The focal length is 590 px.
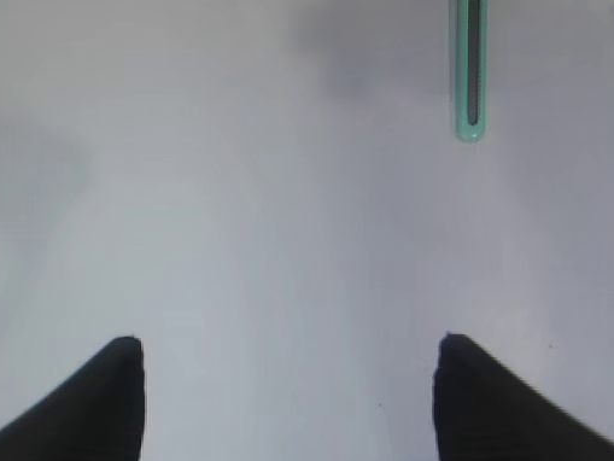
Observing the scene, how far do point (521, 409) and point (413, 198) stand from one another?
0.260m

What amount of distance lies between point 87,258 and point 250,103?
5.04 inches

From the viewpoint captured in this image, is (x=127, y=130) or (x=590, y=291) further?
(x=590, y=291)

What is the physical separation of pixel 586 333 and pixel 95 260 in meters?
0.287

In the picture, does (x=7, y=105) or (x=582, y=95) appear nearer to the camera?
(x=7, y=105)

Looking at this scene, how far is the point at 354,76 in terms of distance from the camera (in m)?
0.339

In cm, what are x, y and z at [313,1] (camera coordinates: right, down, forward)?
(0.3, -12.9, 33.5)

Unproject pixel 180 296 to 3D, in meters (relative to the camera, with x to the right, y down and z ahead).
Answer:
(-0.073, 0.038, 0.338)

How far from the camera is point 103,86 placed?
328mm

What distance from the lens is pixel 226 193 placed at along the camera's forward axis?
1.103ft

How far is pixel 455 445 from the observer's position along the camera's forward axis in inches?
4.28

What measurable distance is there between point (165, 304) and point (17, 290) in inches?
3.28

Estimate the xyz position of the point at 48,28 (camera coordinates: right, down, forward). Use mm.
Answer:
(-143, -112, 324)

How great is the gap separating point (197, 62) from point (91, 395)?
27.0 centimetres

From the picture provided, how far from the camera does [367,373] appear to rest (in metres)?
0.349

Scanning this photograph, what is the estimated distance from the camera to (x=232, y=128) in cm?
33.5

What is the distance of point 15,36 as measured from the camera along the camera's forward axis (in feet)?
1.058

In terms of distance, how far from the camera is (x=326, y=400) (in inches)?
13.70

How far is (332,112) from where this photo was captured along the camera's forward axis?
33.9cm

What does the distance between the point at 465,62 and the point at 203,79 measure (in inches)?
5.80

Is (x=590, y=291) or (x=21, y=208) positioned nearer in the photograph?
(x=21, y=208)
